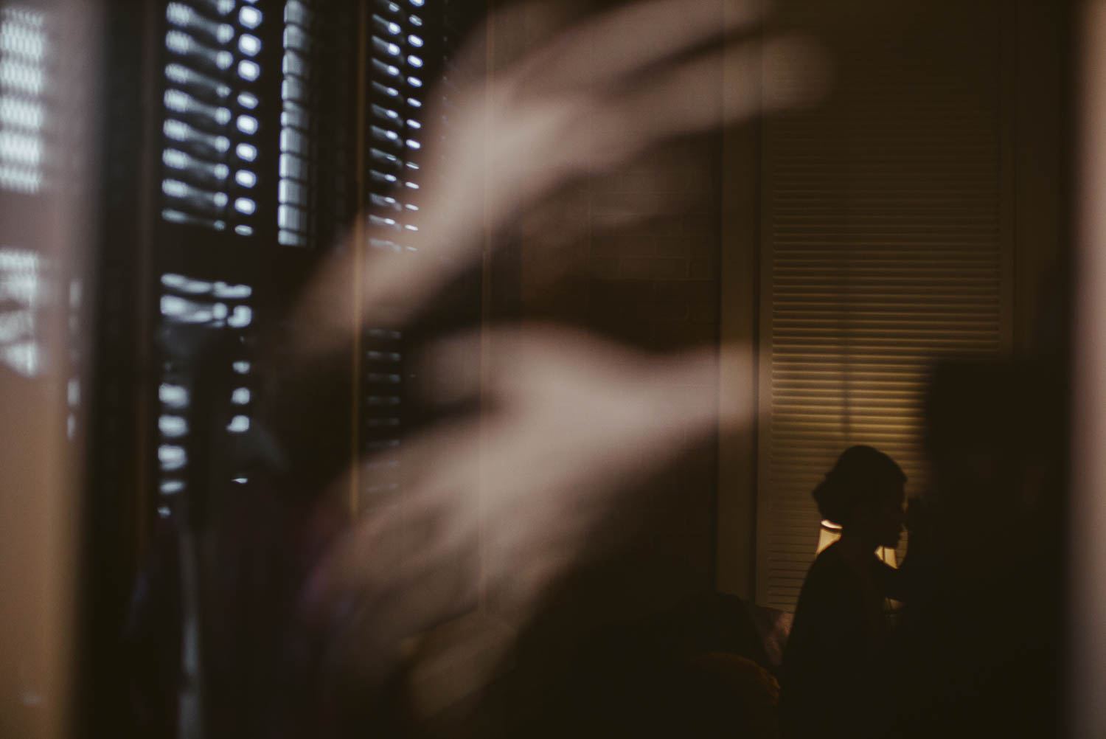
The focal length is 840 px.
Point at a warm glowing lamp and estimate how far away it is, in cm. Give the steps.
Position in the image: (835, 535)
Opposite edges: (818, 531), (897, 564)
Span in pixels = √((897 − 818)² + (564 − 531)²) = 86 px
True span ≈ 24.0 cm
Distance from the camera = focal length × true span ÷ span in pixels = 840 × 24.0 ÷ 86 = 234.4 cm
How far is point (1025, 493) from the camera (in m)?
2.56
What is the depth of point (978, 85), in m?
2.65
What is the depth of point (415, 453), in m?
2.05
